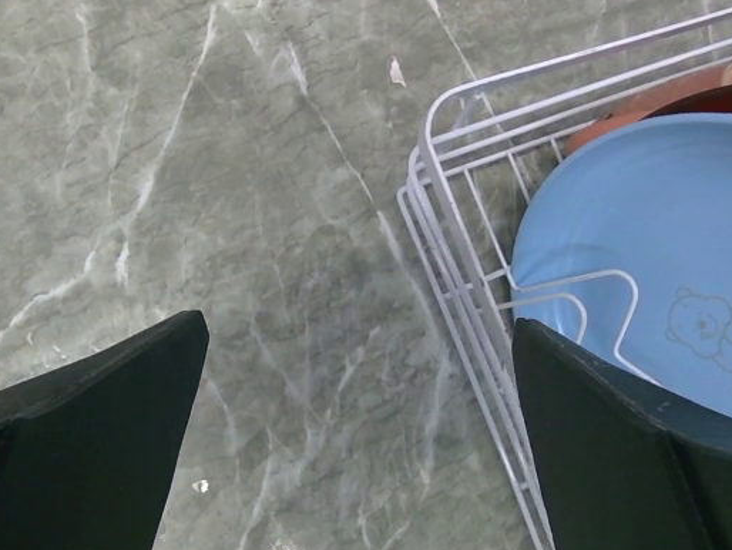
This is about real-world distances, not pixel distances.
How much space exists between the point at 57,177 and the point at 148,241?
55 millimetres

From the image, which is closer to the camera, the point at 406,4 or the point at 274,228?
the point at 274,228

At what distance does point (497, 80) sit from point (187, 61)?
0.180 m

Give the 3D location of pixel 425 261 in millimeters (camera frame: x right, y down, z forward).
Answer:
(33, -8, 305)

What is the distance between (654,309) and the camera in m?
0.266

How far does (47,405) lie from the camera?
0.085 metres

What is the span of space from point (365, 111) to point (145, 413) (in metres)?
0.249

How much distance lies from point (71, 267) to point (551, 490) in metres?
0.256

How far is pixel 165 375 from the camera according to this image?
125 mm

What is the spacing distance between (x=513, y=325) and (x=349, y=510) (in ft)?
0.452

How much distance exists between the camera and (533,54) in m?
0.356

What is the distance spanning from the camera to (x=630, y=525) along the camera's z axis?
0.260 feet

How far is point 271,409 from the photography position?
0.297 m

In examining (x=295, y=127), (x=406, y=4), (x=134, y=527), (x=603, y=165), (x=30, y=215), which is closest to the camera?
(x=134, y=527)

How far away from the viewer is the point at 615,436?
8.4 centimetres

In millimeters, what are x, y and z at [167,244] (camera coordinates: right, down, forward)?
(-104, -16, 294)

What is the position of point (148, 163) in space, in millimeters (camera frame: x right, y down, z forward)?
(-115, -59, 296)

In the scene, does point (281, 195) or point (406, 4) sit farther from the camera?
point (406, 4)

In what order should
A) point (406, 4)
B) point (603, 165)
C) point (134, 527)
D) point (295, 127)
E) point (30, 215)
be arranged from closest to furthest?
point (134, 527) → point (603, 165) → point (30, 215) → point (295, 127) → point (406, 4)

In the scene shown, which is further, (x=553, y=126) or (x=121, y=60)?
(x=553, y=126)

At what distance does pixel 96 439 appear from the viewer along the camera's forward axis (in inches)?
3.75

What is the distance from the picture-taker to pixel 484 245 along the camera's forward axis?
0.334m
